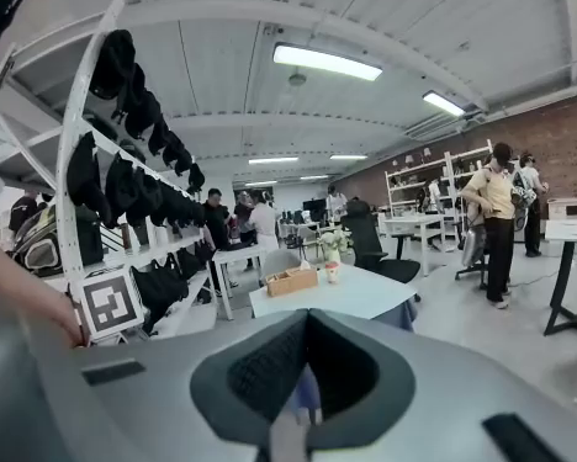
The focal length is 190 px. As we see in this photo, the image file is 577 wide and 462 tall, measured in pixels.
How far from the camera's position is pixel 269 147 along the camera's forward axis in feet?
14.816

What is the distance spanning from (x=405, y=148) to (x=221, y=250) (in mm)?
5351

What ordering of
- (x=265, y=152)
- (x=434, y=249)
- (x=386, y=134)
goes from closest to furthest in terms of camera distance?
(x=434, y=249), (x=386, y=134), (x=265, y=152)

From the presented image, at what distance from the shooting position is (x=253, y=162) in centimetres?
433.4

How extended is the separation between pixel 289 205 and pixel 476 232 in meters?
4.867

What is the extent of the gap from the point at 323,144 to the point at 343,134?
0.701 m

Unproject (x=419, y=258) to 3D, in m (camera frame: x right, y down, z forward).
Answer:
(2.334, 0.522, 2.851)

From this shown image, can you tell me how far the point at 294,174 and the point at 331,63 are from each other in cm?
408.0

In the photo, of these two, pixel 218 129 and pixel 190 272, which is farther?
pixel 218 129

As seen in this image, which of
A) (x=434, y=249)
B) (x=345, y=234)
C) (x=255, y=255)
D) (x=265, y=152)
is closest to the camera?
(x=345, y=234)

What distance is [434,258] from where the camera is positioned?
267.9cm

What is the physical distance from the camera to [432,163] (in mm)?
3428

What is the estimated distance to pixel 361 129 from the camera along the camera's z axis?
141.96 inches

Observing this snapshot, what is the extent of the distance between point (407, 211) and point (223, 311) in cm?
482.7

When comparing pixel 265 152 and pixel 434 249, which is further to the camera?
pixel 265 152

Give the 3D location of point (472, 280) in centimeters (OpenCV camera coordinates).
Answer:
(222.9, 65.6, 162.3)

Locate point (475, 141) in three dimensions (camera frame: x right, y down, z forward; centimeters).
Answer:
(388.3, -185.5, 250.5)

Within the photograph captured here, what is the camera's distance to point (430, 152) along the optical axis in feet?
12.122

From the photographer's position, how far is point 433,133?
3443 mm

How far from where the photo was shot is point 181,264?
122.4 centimetres

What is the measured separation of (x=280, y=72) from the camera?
1.944 m

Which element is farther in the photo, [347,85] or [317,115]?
[317,115]

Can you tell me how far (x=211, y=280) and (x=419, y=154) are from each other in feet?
17.612
